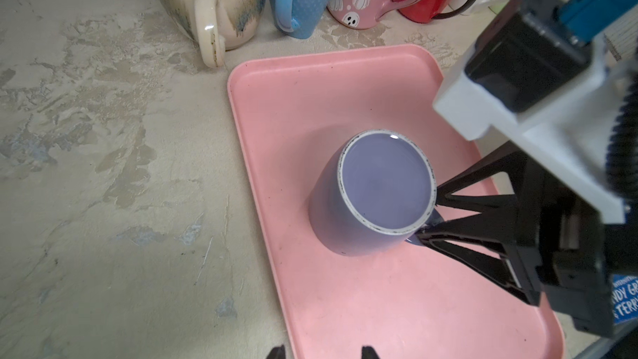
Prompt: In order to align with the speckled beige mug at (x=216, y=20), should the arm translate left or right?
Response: left

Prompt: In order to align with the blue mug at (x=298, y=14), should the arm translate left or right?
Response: left

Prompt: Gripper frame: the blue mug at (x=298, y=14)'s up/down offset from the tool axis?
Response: up by 144 millimetres

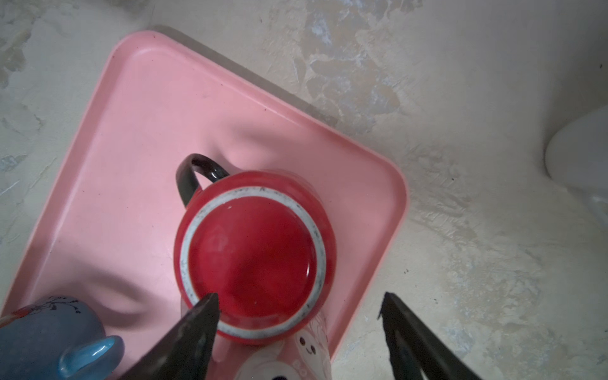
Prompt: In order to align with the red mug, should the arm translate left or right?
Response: left

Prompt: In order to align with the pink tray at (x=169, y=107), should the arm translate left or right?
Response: left

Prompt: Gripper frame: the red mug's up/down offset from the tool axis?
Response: up by 15 millimetres

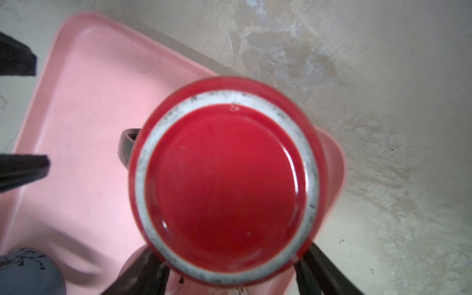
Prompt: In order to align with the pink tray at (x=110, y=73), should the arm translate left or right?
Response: left

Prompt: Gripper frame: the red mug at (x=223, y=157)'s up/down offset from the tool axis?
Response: up by 55 millimetres

